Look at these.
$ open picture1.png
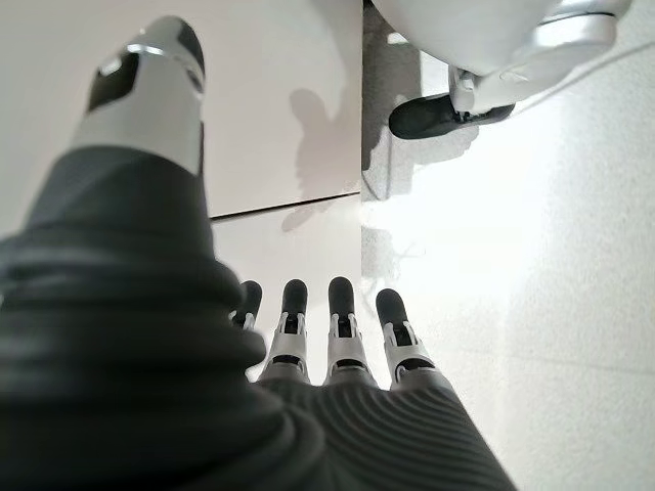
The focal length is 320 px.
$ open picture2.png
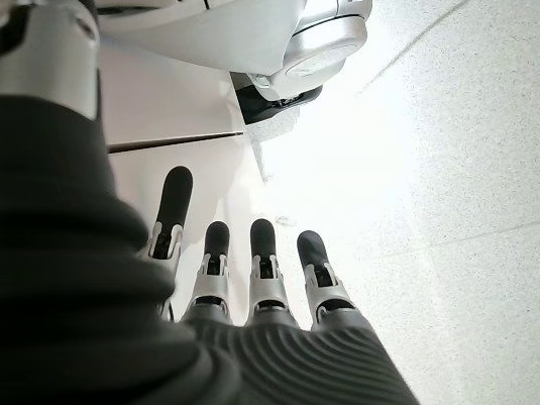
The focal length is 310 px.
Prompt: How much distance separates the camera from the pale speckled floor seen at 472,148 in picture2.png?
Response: 60 centimetres from the camera.

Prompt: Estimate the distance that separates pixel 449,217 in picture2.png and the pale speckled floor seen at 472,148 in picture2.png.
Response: Around 13 centimetres.

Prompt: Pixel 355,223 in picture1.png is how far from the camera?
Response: Maybe 49 centimetres.

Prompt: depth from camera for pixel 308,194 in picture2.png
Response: 63 centimetres.

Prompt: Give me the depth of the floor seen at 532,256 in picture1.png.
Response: Close to 55 centimetres.

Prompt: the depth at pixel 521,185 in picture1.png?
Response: Roughly 54 centimetres from the viewpoint.

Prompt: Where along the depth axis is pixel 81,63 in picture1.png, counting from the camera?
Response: Close to 10 centimetres.

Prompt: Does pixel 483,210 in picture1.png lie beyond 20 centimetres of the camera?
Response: yes

